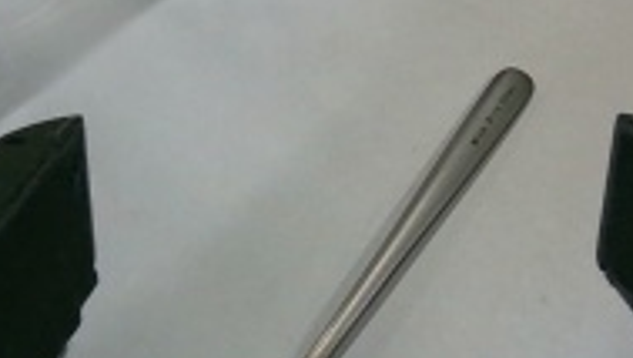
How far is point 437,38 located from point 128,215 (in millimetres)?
119

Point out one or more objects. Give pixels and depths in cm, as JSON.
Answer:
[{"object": "steel fork", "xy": [383, 286], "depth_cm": 20.0}]

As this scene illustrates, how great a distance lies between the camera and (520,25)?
256 millimetres

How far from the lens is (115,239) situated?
7.84 inches

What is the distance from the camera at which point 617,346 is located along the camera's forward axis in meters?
0.204

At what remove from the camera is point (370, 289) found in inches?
7.78

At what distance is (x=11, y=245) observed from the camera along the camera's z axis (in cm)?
7.4

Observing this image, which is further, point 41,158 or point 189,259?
point 189,259

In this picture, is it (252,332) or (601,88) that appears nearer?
(252,332)

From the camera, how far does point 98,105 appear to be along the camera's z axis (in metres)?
0.218

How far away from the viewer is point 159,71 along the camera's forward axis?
227 mm

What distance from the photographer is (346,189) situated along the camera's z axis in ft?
0.708

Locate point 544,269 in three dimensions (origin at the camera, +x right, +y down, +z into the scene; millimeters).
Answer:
(64, 25, 212)

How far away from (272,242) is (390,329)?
0.039m

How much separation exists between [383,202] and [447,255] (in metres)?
0.023

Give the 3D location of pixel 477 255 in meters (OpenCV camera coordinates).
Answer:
(0.045, 0.021, 0.211)

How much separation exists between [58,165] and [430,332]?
0.444 feet
